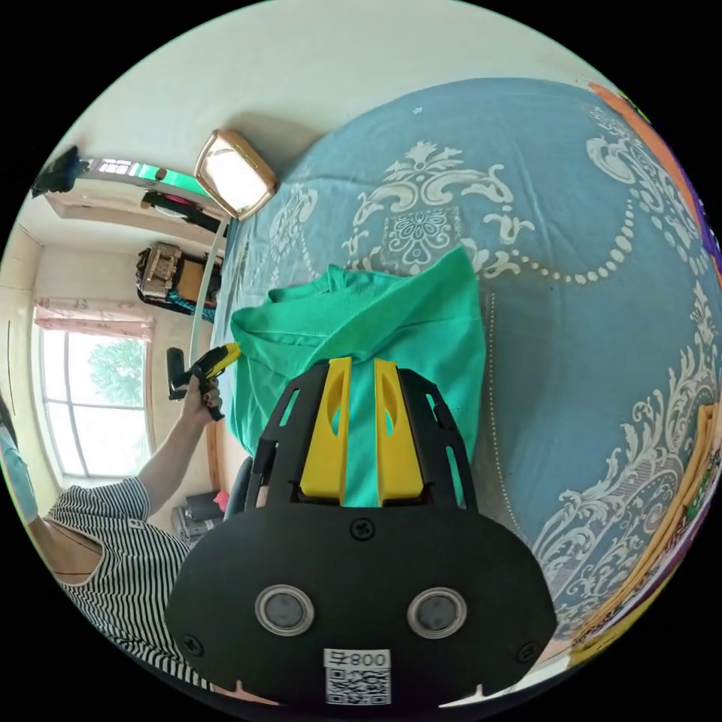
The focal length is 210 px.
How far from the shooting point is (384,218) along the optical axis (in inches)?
13.17

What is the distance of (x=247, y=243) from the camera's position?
0.831m

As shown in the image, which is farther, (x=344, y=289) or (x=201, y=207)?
(x=201, y=207)

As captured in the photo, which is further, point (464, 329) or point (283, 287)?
point (283, 287)

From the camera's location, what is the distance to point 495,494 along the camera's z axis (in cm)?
19.4

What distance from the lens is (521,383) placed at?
0.638 ft

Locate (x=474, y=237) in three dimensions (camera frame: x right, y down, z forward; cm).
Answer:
(15.8, -17.8, 23.4)

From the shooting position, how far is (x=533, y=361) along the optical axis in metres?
0.187

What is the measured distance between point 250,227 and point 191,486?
15.194ft

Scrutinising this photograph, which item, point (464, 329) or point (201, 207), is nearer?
point (464, 329)

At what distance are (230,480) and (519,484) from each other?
13.179ft

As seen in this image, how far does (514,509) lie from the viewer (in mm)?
176

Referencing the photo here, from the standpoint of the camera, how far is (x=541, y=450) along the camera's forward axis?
171 millimetres

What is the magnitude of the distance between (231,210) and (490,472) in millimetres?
1514

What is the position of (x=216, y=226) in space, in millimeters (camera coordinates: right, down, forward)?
(-948, -910, 1000)

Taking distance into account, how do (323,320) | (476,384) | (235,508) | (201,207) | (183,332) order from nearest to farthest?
(476,384)
(323,320)
(235,508)
(201,207)
(183,332)

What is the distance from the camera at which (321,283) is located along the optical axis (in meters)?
0.421

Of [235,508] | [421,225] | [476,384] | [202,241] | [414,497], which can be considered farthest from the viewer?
[202,241]

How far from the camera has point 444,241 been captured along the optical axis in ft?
0.863

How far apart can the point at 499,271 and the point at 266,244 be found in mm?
781

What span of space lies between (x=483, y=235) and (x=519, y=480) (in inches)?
12.38

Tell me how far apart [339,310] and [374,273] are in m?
0.086

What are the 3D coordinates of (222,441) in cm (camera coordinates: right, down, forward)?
(-240.5, 130.3, 302.0)
